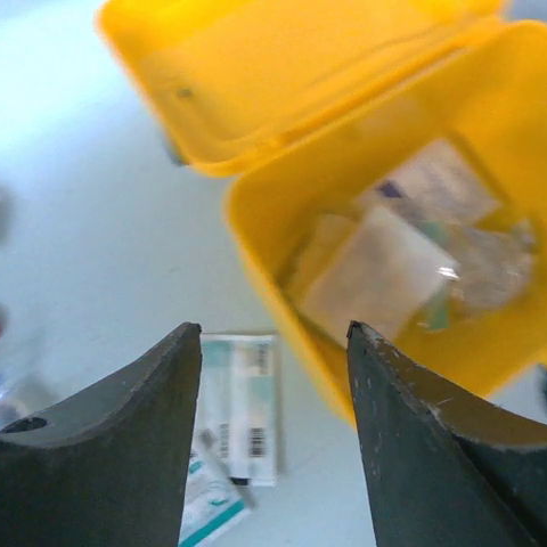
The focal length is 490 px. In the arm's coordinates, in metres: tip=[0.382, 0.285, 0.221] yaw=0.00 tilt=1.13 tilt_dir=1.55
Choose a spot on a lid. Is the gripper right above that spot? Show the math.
Lid: pixel (252, 68)
Spot straight below the gripper: (258, 369)
Offset right in the image ≈ -0.008 m
Offset up in the image ≈ 0.180 m
Image right, in the arm's axes = (cos(yaw), sin(yaw)) = (cos(0.00), sin(0.00)) = (1.000, 0.000)
Image up, in the arm's axes = (-sin(yaw), cos(yaw)) = (0.000, 1.000)
Move = offset right * image right + offset up * image up = -0.008 * (1.000, 0.000) + 0.180 * (0.000, 1.000) = (-0.008, 0.180) m
New position = tip + move = (0.382, 0.285) + (-0.008, 0.180) = (0.374, 0.465) m
Distance to move = sqrt((-0.008)^2 + 0.180^2) = 0.180 m
Lined up (within 0.02 m)? 0.180 >= 0.02, so no
